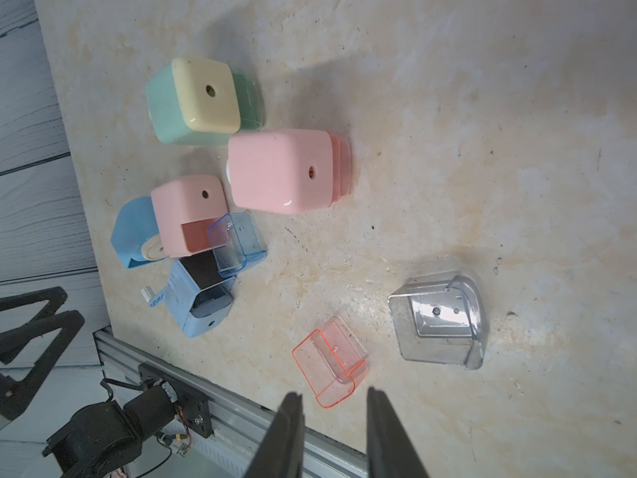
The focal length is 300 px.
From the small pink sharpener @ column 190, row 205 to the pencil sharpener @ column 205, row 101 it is 11.1 cm.
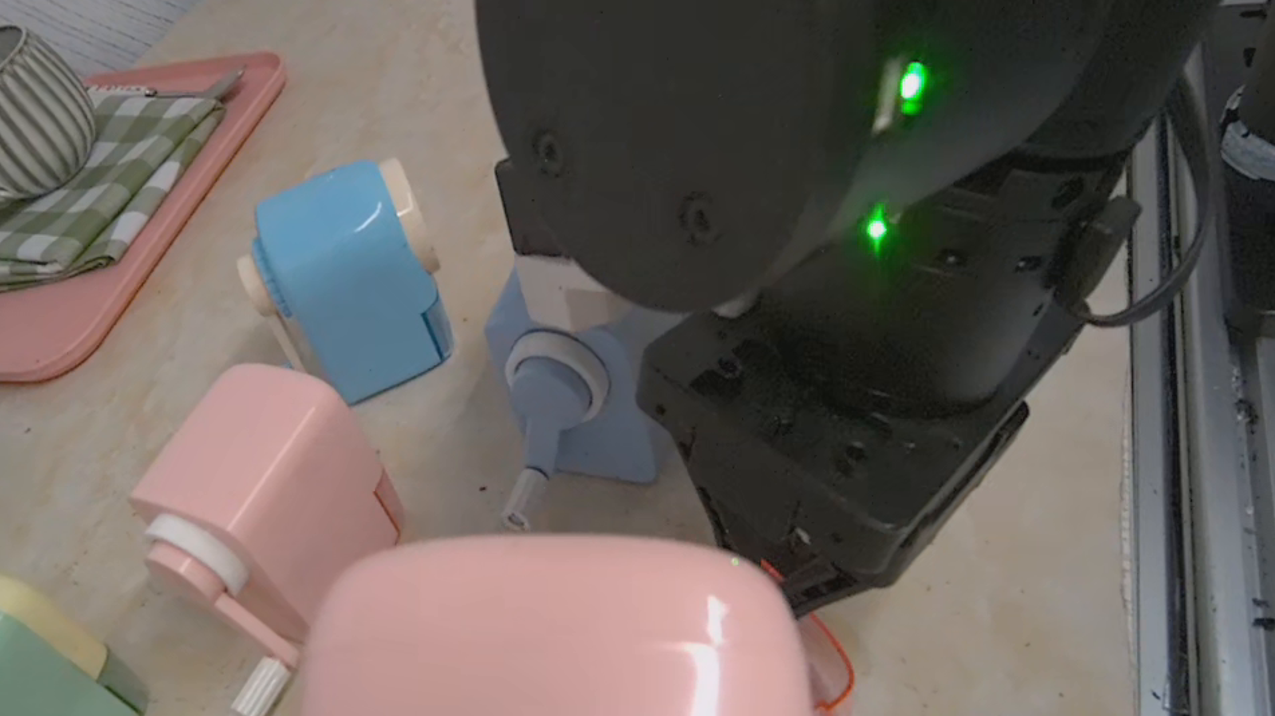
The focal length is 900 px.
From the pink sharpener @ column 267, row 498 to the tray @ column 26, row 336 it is 29.4 cm.
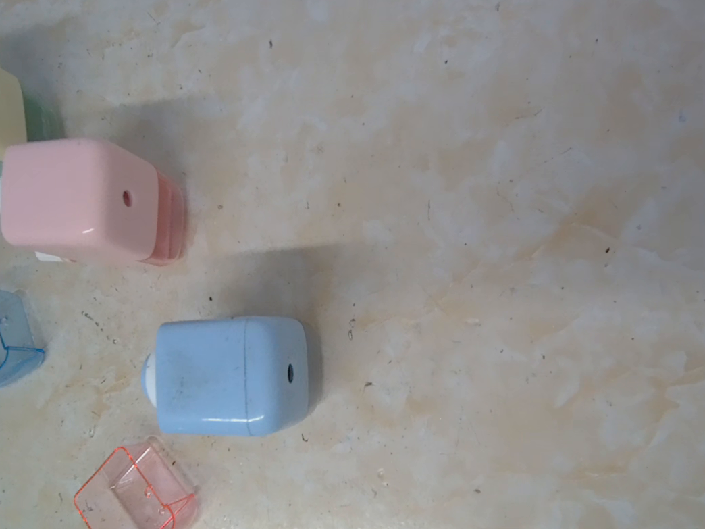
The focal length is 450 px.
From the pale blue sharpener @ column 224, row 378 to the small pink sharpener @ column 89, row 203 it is 11.2 cm.
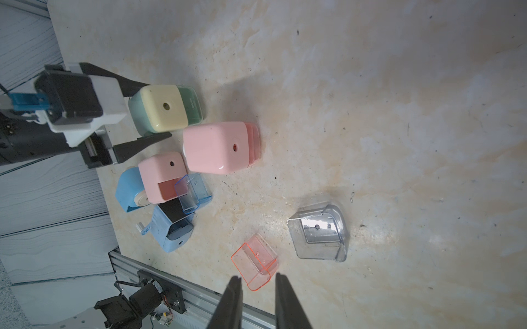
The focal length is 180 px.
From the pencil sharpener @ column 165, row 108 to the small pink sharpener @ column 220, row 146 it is 10.4 cm.
